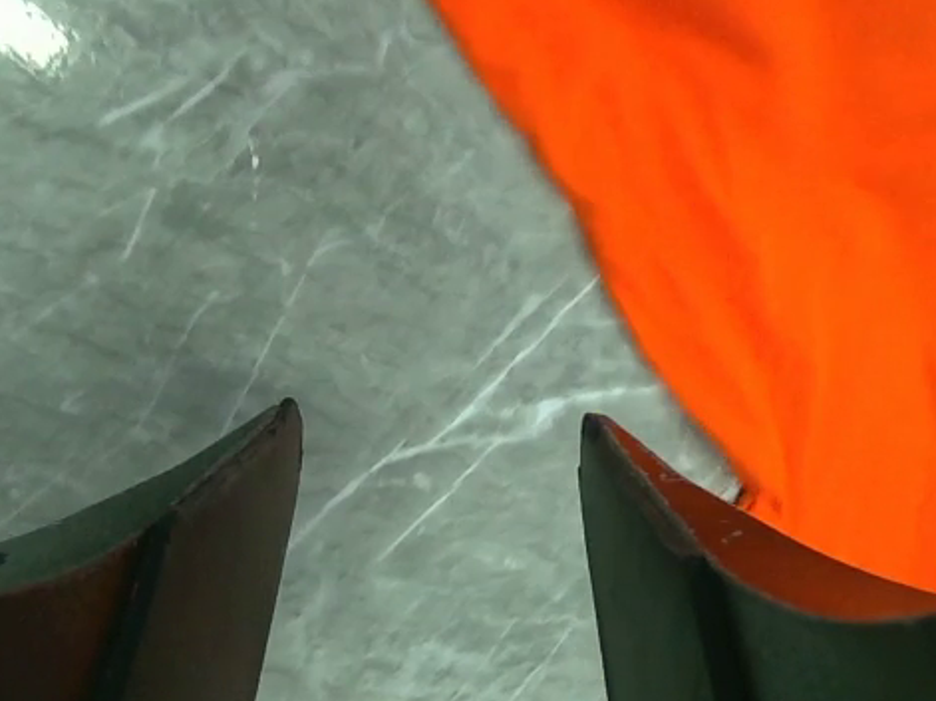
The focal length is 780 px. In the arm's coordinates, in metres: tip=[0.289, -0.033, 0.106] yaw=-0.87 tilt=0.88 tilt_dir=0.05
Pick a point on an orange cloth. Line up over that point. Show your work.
Orange cloth: at (805, 80)
Where the gripper would land: (258, 335)
Error right in the image ≈ 0.234 m
Error up in the image ≈ 0.085 m
Image right, in the arm's axes = (cos(yaw), sin(yaw)) = (cos(-0.87), sin(-0.87)) = (0.645, -0.764)
Image up, in the arm's axes = (-sin(yaw), cos(yaw)) = (0.764, 0.645)
Move = error right × image right + error up × image up = 0.234 × (0.645, -0.764) + 0.085 × (0.764, 0.645) = (0.216, -0.124) m
Target = tip + move = (0.289, -0.033) + (0.216, -0.124) = (0.505, -0.157) m
Distance to move = √(0.216² + (-0.124)²) = 0.249 m
Lined up already (within 0.02 m)? 0.249 ≥ 0.02, so no
